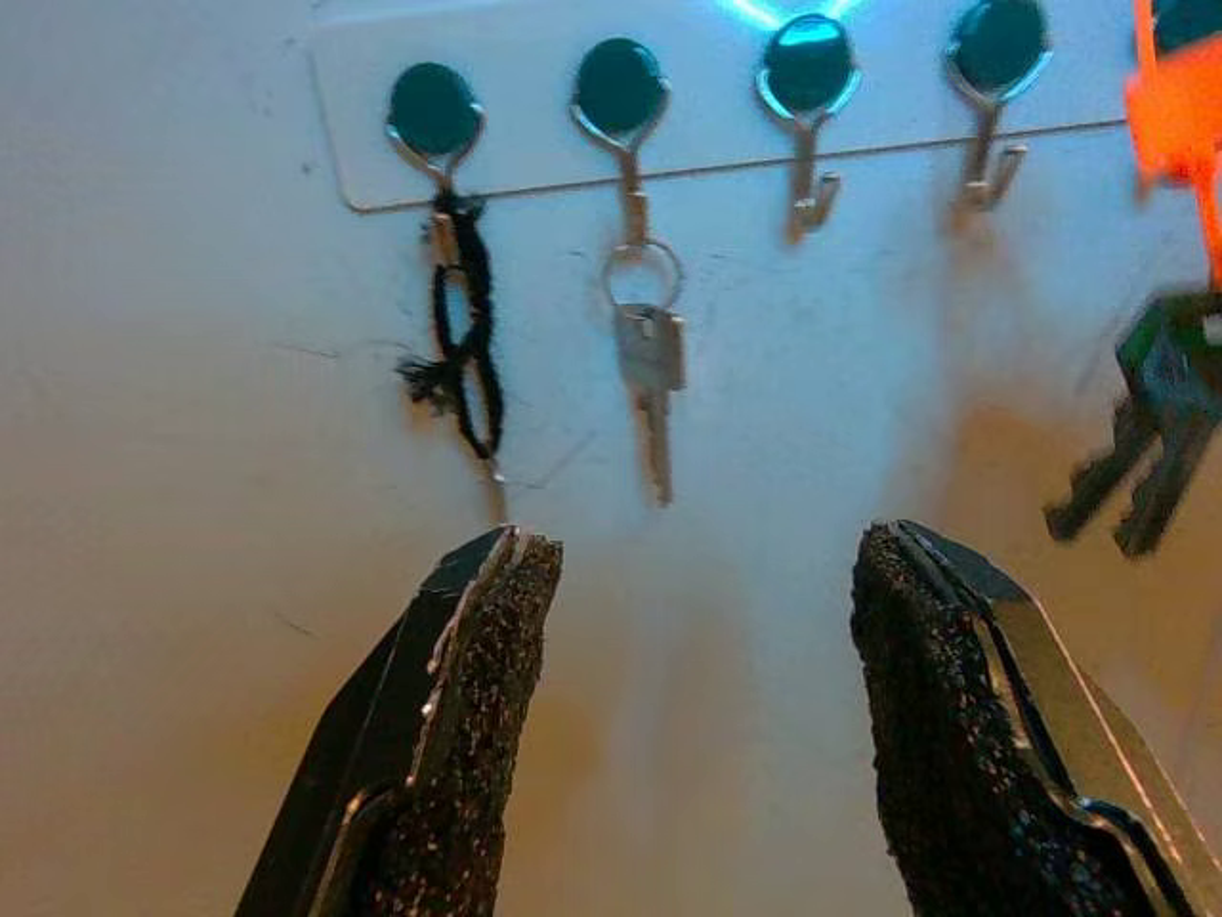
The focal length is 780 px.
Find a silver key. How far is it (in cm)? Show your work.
Location: (646, 329)
Edges: (648, 305), (656, 485)
Size in pixels = sqrt((656 - 648)^2 + (485 - 305)^2) = 180 px
Actual size ≈ 4.1 cm
Depth = focal length * actual size / size in pixels = 780 * 4.1 / 180 = 17.8 cm
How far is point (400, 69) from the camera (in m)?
0.15
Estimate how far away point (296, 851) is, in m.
0.06
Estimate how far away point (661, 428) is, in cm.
17.9
